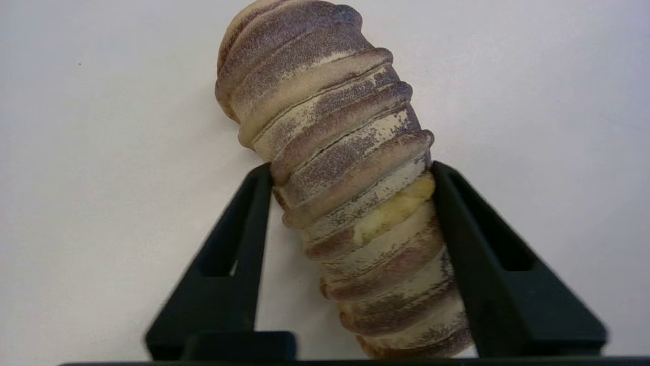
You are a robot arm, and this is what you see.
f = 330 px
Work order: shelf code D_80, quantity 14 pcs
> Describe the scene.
A brown and cream, ridged object that looks like a long bread roll lies diagonally on a plain white surface. Two black gripper fingers are on either side of it, near its middle. Nothing else is clearly visible around it.
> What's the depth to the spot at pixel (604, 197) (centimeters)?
Approximately 16.4 centimeters.
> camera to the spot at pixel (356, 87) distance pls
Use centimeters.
Approximately 11.0 centimeters.
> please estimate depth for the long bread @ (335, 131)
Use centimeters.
Approximately 10.3 centimeters.
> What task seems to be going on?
A gripper seems to be grasping a ridged, bread-like item.
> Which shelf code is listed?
D_80
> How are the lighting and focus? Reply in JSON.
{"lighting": "bright, soft", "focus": "slightly soft"}
